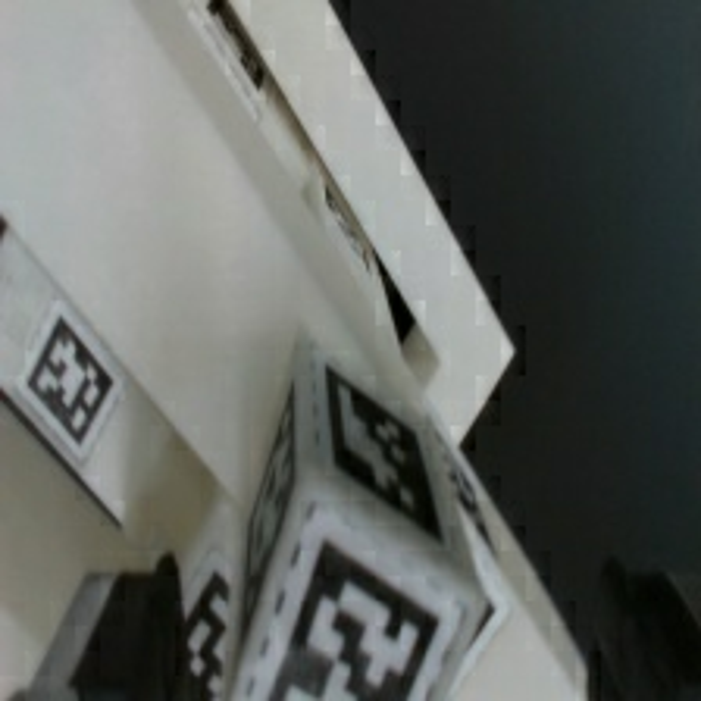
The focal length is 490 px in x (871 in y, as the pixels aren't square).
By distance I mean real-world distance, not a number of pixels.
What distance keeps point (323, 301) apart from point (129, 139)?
0.04m

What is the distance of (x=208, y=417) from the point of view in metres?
0.10

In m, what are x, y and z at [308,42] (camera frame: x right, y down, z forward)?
(-0.015, -0.053, 0.154)

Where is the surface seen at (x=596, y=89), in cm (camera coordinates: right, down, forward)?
(9.7, -5.8, 19.9)

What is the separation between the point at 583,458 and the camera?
0.24 m

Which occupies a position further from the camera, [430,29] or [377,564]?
[430,29]

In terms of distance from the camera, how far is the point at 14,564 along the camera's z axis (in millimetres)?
108

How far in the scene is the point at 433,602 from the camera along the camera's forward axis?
0.249 ft

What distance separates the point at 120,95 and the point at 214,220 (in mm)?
19

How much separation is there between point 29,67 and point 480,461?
194 mm

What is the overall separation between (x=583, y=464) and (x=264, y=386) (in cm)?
18.9

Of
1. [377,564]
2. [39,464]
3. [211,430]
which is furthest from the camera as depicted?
[39,464]

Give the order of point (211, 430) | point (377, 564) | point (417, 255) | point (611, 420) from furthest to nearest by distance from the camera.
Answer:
point (611, 420) > point (417, 255) > point (211, 430) > point (377, 564)

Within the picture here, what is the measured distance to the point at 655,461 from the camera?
0.790 ft

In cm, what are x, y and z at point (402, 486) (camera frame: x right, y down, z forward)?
(0.8, 1.3, 8.3)

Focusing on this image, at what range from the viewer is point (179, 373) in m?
0.10

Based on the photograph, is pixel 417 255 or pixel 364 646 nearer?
pixel 364 646

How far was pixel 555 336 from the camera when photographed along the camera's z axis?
22.1 cm

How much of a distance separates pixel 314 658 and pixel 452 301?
0.12 meters

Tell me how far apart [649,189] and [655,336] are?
0.131 feet

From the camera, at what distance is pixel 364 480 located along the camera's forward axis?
77mm

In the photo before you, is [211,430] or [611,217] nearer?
[211,430]

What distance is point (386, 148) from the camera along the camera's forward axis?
6.45 inches
